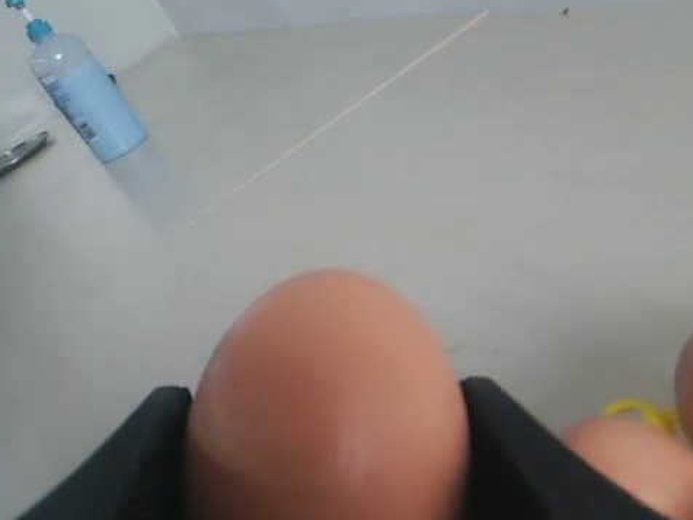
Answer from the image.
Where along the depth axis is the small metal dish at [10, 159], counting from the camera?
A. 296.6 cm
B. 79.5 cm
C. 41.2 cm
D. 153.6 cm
D.

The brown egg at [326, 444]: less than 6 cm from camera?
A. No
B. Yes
A.

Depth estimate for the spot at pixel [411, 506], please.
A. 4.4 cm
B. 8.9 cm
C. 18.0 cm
B.

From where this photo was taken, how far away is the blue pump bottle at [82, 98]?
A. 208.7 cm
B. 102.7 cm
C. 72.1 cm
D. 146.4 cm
B.

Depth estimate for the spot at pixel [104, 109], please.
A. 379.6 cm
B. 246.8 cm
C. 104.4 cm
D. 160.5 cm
C.

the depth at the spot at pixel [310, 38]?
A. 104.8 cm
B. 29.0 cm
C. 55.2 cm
A.

